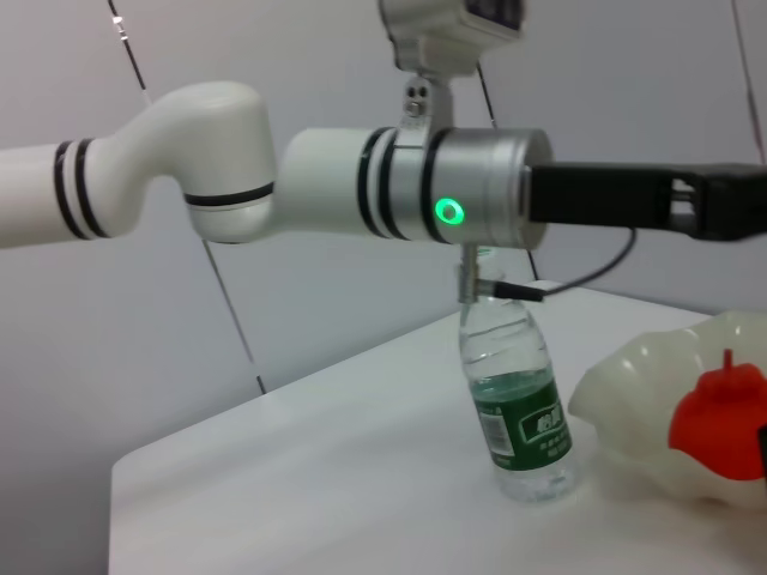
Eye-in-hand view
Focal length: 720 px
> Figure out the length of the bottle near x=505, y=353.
14.6 centimetres
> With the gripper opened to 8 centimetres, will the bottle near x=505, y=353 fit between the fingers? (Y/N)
Y
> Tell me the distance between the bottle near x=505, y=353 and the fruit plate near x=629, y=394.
12.9 centimetres
